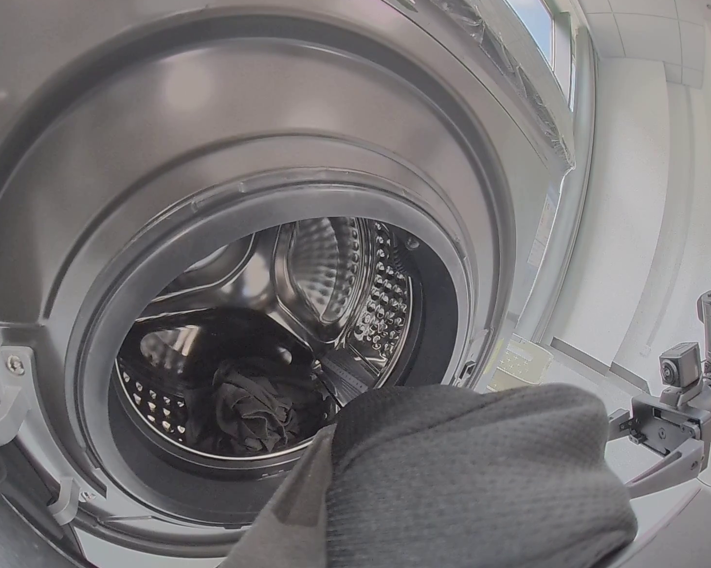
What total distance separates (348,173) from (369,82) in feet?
0.16

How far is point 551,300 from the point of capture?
1729mm

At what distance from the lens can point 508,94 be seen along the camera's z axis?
151mm

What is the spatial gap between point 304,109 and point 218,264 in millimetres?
318

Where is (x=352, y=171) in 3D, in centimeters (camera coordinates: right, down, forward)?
(-0.1, -5.7, 12.2)

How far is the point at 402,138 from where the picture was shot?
0.13 metres

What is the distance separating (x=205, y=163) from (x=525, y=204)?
0.884 ft

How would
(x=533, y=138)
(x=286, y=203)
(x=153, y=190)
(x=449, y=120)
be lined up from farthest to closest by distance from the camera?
(x=533, y=138)
(x=449, y=120)
(x=286, y=203)
(x=153, y=190)

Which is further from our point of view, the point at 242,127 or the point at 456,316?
the point at 456,316

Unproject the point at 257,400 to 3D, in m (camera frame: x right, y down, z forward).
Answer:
(-0.124, 0.147, 0.288)

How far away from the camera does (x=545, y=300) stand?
1.68 metres

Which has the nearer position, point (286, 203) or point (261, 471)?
point (286, 203)

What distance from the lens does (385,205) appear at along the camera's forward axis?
0.448 feet

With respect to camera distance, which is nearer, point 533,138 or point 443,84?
point 443,84

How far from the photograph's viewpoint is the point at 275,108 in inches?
3.61

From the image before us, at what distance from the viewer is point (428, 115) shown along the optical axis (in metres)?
0.13

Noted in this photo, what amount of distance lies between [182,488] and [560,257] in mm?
2275

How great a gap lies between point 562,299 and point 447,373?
89.19 inches

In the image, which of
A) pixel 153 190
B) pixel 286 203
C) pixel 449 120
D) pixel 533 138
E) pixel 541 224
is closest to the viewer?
pixel 153 190

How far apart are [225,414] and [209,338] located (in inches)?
6.33

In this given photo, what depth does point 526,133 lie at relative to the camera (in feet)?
0.60

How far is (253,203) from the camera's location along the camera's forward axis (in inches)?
3.88

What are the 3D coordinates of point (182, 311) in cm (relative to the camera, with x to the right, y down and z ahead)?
(-27.5, 4.2, 35.0)
